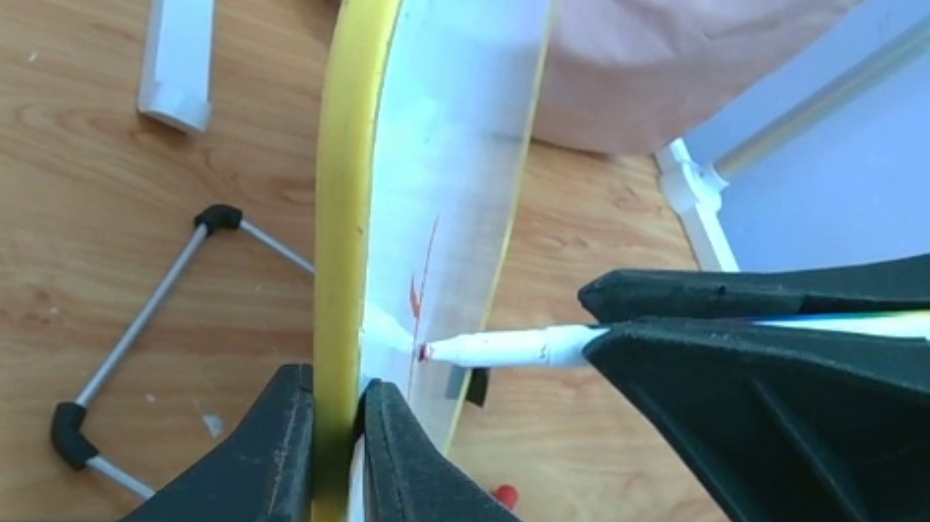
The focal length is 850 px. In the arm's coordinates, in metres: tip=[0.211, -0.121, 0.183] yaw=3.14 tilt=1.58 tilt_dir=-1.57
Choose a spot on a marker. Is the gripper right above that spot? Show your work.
Marker: at (544, 345)
Spot straight below the gripper: (338, 395)
Offset right in the image ≈ 0.056 m
Offset up in the image ≈ 0.035 m
Image right, in the arm's axes = (cos(yaw), sin(yaw)) = (cos(3.14), sin(3.14)) = (-1.000, 0.002)
Image up, in the arm's axes = (-sin(yaw), cos(yaw)) = (-0.002, -1.000)
Move = offset right * image right + offset up * image up = 0.056 * (-1.000, 0.002) + 0.035 * (-0.002, -1.000) = (-0.056, -0.035) m
Target = tip + move = (0.211, -0.121) + (-0.056, -0.035) = (0.155, -0.156) m
Distance to move = sqrt((-0.056)^2 + (-0.035)^2) = 0.066 m
Lined up (within 0.02 m)? 0.066 >= 0.02, so no
